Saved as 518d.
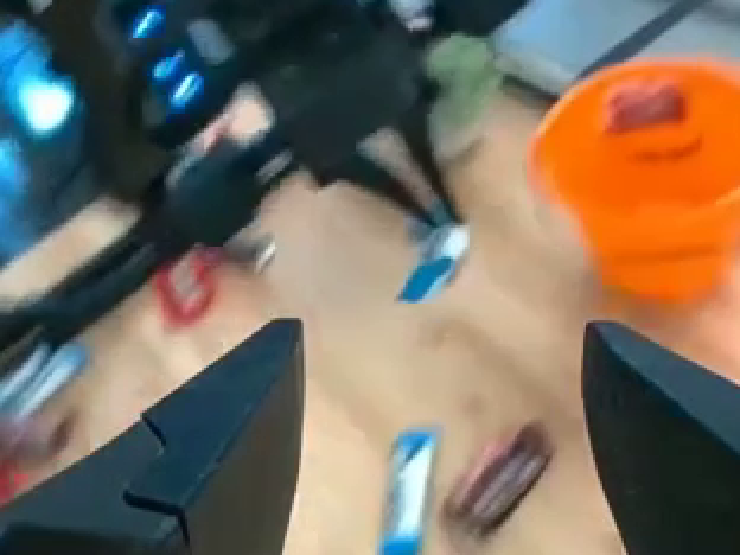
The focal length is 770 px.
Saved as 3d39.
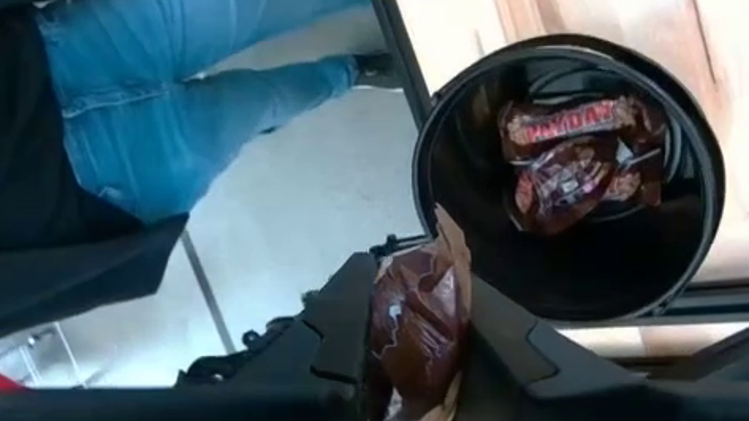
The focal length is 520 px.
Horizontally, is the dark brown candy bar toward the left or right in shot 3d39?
right
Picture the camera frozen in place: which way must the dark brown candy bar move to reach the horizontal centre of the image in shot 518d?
left
